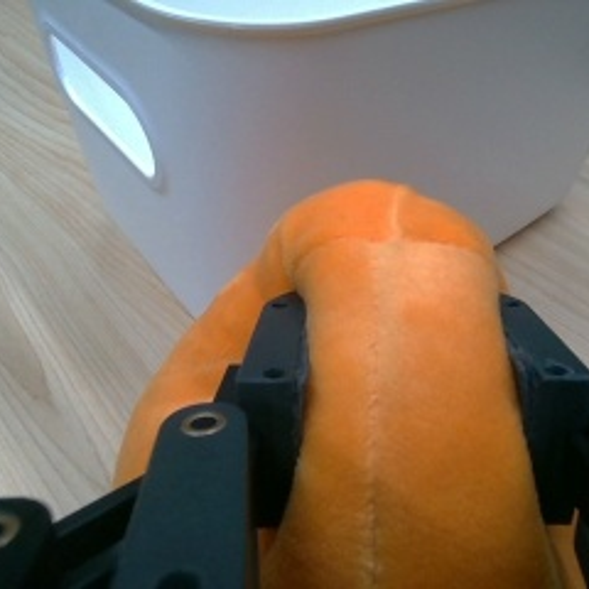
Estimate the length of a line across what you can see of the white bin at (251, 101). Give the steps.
True span ≈ 24.6 cm
Edge pixels: (87, 157), (582, 157)
Apparent span = 582 - 87 = 495 px
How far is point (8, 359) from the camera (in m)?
0.228
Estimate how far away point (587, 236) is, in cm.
31.6
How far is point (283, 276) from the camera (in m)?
0.118
